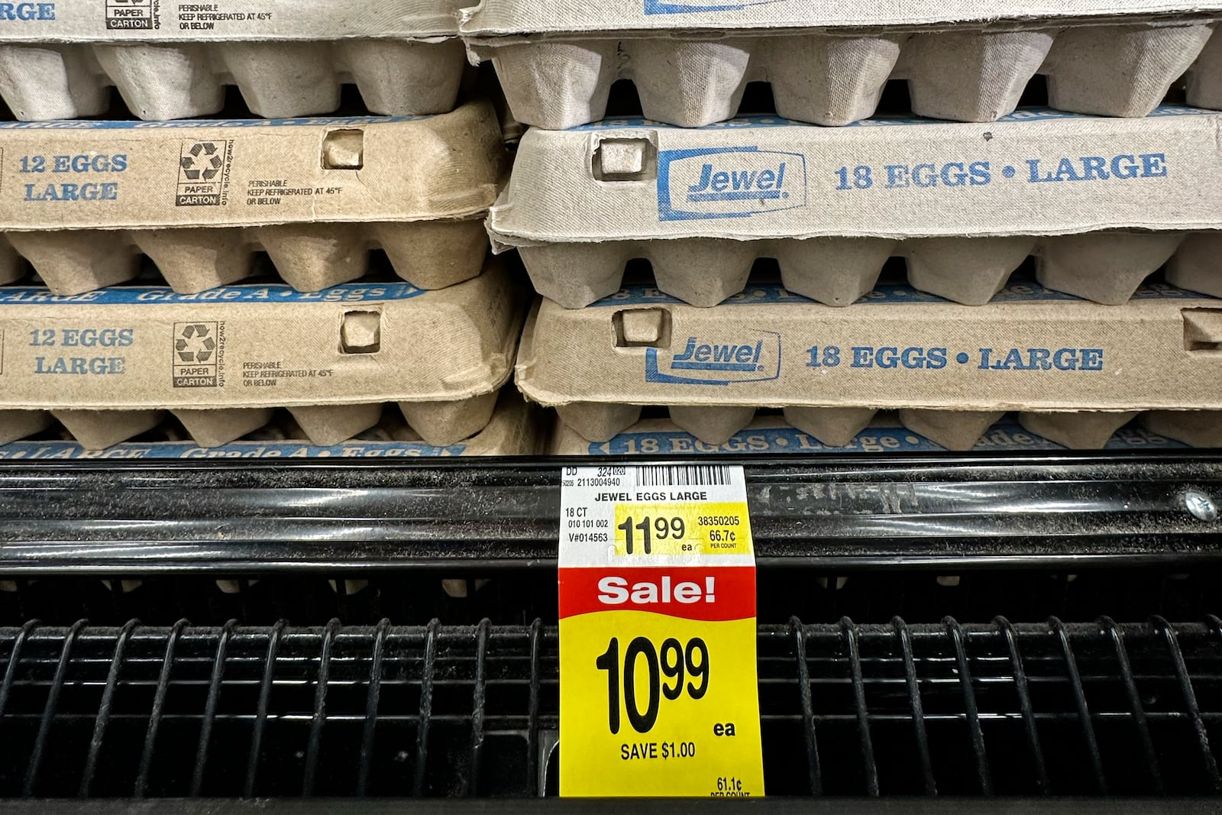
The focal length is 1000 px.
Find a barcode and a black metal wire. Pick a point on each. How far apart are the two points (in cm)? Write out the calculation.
Barcode: pixel (683, 476), depth ≈ 35.1 cm
Black metal wire: pixel (105, 708), depth ≈ 34.3 cm
Gap in the image plane ≈ 21.3 cm
Depth gap = 35.1 − 34.3 = 0.8 cm
Straight-line distance = √(gap in the image plane² + depth gap²) = √(21.3² + 0.8²) = 21.3 cm
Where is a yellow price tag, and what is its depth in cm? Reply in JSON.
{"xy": [657, 637], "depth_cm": 33.1}
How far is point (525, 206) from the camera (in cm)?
45.3
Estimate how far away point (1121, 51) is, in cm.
41.6
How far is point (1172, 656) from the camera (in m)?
0.341
